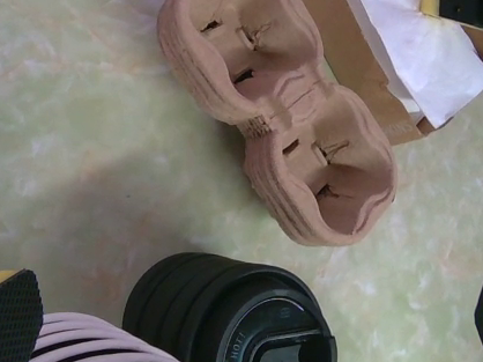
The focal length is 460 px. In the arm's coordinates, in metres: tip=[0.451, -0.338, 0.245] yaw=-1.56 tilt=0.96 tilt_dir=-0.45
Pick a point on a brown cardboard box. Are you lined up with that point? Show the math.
Brown cardboard box: pixel (348, 54)
Where the gripper would land if it went straight down: (60, 266)
Offset right in the image ~ 0.216 m
Offset up in the image ~ 0.189 m
Image right, in the arm's axes = (cos(yaw), sin(yaw)) = (cos(-1.56), sin(-1.56)) = (0.011, -1.000)
Image up, in the arm's axes = (-sin(yaw), cos(yaw)) = (1.000, 0.011)
Move = offset right * image right + offset up * image up = 0.216 * (0.011, -1.000) + 0.189 * (1.000, 0.011) = (0.191, -0.214) m
Target = tip + move = (0.451, -0.338) + (0.191, -0.214) = (0.642, -0.552) m
Length of the move = sqrt(0.191**2 + (-0.214)**2) = 0.287 m
Lined up (within 0.02 m)? 0.287 >= 0.02, so no
